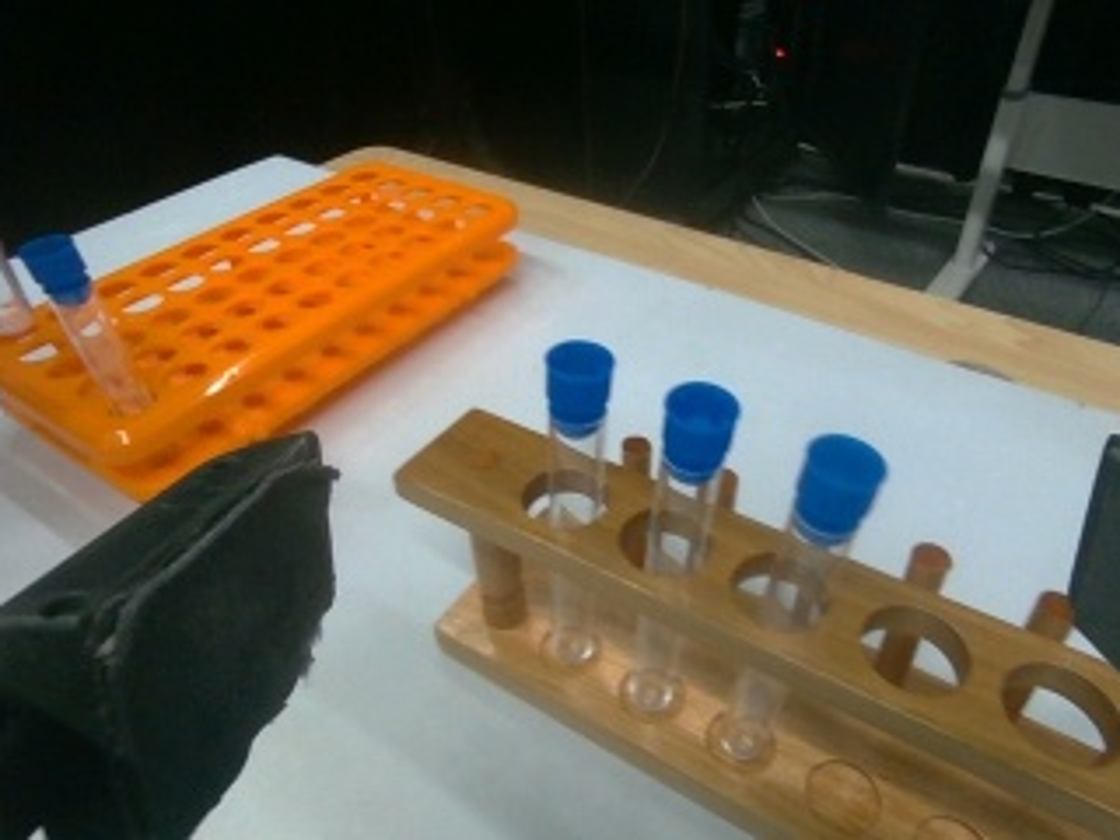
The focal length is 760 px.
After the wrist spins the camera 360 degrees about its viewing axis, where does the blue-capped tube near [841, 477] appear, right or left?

Right

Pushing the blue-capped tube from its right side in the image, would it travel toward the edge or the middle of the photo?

The middle

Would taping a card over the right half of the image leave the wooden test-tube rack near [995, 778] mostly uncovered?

No

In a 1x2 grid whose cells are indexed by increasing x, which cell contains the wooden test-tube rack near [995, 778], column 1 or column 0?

Column 1

